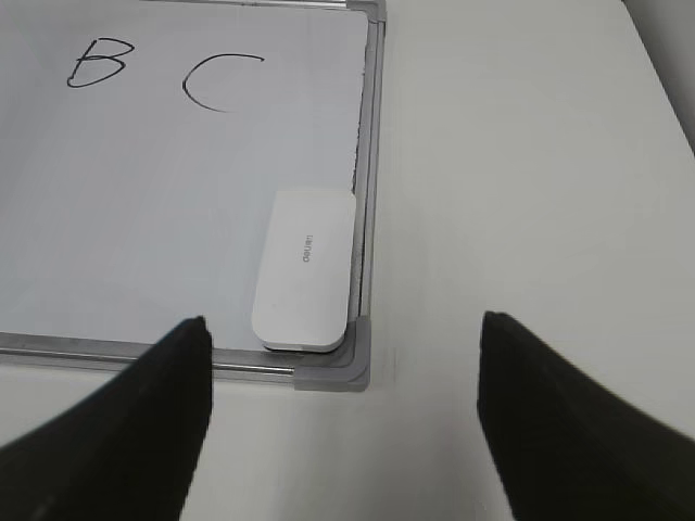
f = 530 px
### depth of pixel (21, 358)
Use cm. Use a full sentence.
From the viewpoint of this photo, pixel (21, 358) is 35.6 centimetres away.

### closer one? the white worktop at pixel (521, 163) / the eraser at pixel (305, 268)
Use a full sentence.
When the white worktop at pixel (521, 163) and the eraser at pixel (305, 268) are compared by distance to the camera, the closer is the eraser.

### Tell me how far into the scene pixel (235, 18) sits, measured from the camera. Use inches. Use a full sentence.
Measured from the camera, pixel (235, 18) is 23.3 inches away.

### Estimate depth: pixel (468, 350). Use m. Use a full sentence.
The estimated depth of pixel (468, 350) from the camera is 0.362 metres.

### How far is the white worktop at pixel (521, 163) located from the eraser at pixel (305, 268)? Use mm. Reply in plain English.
Straight-line distance, the white worktop at pixel (521, 163) to the eraser at pixel (305, 268): 221 millimetres.

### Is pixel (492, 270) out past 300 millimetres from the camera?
yes

